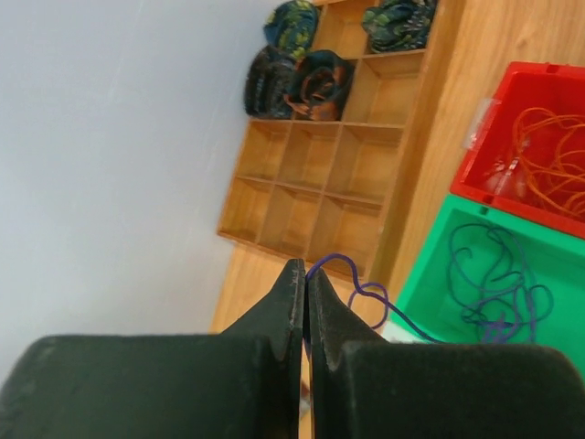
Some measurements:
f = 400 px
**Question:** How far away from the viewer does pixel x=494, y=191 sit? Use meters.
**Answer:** 0.351 m

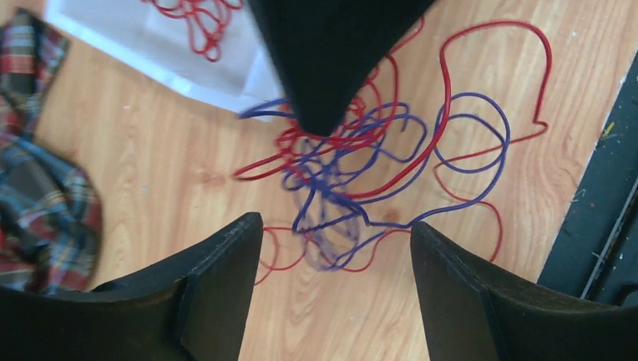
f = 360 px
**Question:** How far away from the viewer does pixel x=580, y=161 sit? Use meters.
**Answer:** 0.235 m

